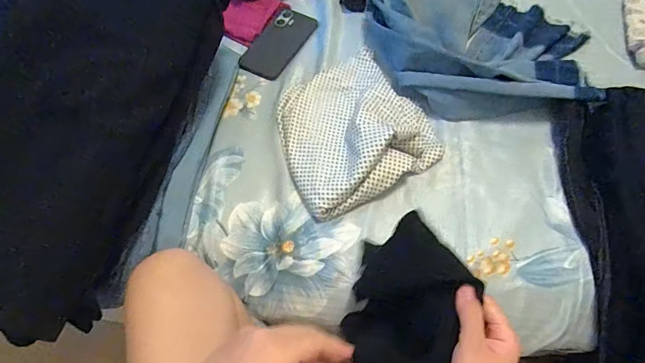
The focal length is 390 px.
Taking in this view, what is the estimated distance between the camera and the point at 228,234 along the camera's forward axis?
56.7 cm

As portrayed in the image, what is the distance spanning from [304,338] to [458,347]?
5.53 inches

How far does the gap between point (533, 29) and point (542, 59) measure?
2.81 inches

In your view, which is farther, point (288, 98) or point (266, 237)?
point (288, 98)

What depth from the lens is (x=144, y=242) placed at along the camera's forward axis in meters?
0.50

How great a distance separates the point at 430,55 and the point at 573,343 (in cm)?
46.7

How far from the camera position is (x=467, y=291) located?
340 mm

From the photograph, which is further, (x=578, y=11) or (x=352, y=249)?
(x=578, y=11)

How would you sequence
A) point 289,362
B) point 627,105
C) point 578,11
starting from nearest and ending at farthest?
1. point 289,362
2. point 627,105
3. point 578,11

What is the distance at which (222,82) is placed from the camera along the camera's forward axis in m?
0.66

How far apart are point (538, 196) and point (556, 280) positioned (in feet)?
0.40

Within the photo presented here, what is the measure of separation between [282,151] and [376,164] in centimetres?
15.6

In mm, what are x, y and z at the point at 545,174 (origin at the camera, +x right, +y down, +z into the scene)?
(329, -10, 565)

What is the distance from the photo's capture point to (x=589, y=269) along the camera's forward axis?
49.4 cm

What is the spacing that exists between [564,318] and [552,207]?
0.492 feet

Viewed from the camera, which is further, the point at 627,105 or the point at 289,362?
the point at 627,105

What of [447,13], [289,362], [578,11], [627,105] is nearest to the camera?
[289,362]

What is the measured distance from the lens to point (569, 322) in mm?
489

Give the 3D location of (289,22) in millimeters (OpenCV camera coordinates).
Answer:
(-62, -297, 758)

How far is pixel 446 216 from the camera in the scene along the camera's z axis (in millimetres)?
547

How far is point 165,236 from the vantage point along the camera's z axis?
53.2 centimetres

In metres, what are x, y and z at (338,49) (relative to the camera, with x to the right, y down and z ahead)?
(0.029, -0.237, 0.721)

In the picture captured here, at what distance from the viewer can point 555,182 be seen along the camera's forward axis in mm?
555
